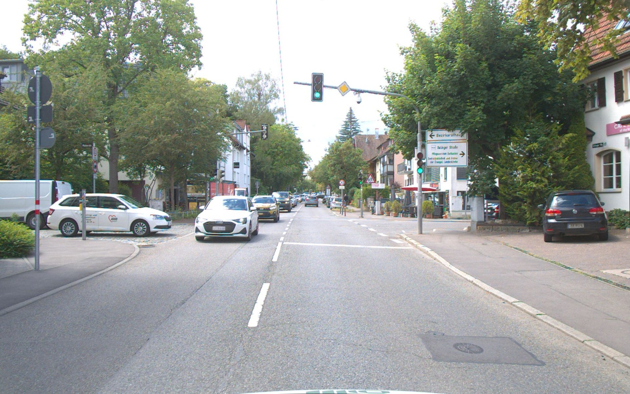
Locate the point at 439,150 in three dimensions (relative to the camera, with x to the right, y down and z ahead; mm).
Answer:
(4679, -1606, 20799)

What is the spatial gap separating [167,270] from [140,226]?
8.26 meters

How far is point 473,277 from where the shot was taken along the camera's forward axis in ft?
34.7

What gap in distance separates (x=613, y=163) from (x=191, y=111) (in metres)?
23.8

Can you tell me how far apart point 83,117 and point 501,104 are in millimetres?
18862

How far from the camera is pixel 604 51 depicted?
777 cm

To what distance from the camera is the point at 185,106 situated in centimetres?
2888

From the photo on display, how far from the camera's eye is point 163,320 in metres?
6.65

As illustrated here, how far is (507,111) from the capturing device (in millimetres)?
24035

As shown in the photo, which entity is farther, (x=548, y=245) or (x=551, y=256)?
(x=548, y=245)

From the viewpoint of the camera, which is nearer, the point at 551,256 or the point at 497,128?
the point at 551,256

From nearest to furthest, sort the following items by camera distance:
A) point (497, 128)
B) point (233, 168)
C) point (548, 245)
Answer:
point (548, 245) < point (497, 128) < point (233, 168)

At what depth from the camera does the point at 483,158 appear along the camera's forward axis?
73.3 feet

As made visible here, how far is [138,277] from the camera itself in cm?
1009

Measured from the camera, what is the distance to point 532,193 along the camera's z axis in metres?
19.3

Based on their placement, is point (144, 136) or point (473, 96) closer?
point (473, 96)

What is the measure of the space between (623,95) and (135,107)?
23.7 m

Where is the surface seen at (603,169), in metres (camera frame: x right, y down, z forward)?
(11.00, -0.88, 20.55)

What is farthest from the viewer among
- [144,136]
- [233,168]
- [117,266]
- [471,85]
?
[233,168]

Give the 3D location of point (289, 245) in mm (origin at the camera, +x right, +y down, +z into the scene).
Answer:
(-936, 1496, 15976)

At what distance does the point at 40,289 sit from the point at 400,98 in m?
16.4

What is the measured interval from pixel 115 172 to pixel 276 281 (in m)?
30.2

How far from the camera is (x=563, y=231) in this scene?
1582 cm
